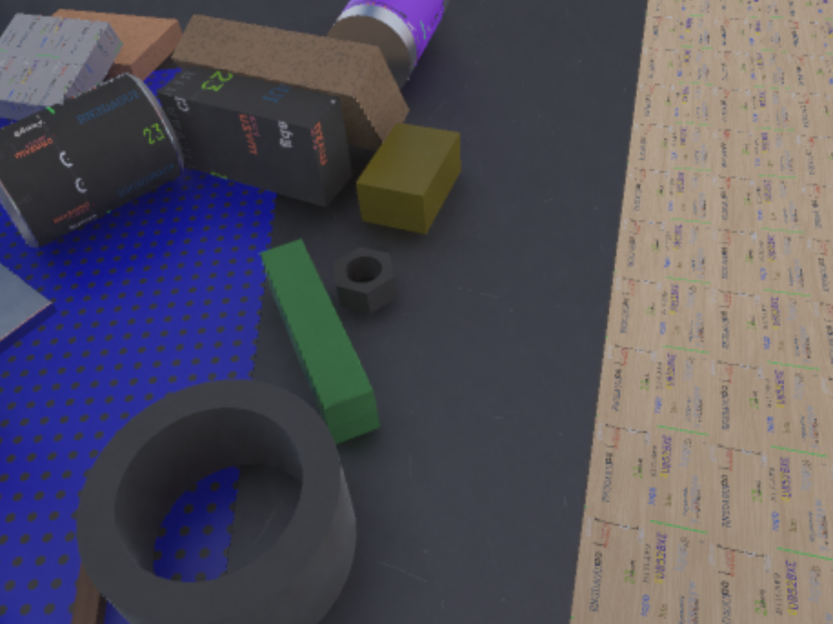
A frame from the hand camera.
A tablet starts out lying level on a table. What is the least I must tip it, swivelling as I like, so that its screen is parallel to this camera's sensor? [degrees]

41°

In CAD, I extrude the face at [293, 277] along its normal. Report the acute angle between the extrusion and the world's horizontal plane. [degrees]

90°

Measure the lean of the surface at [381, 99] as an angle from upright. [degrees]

0°

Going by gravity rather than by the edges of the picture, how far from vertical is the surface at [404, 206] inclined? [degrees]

0°

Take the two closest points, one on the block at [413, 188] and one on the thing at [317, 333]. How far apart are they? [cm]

5.5 centimeters

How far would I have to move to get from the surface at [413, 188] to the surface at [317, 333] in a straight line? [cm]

11.9 centimeters

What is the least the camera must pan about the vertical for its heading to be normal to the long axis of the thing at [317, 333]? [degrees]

67°

